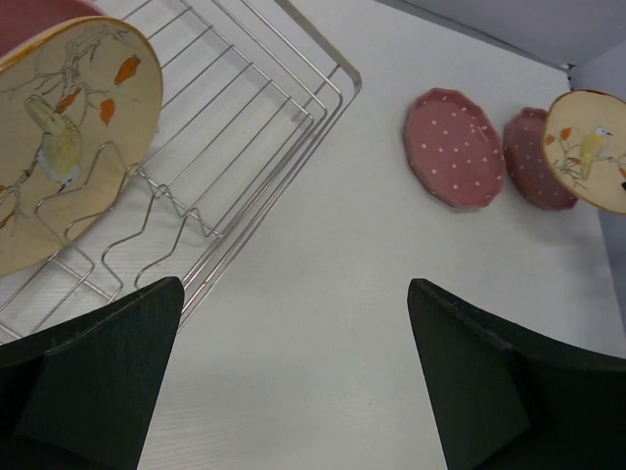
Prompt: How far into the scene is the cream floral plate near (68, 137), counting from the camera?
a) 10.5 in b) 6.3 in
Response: a

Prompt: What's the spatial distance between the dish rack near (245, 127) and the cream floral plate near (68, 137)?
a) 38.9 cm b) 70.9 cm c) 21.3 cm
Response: c

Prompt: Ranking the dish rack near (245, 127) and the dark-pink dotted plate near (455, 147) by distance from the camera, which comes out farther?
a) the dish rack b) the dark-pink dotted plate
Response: b

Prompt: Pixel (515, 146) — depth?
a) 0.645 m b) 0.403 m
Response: a

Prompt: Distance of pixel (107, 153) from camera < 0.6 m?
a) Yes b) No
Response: a

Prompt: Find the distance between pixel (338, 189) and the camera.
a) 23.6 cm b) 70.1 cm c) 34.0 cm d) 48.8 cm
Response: d

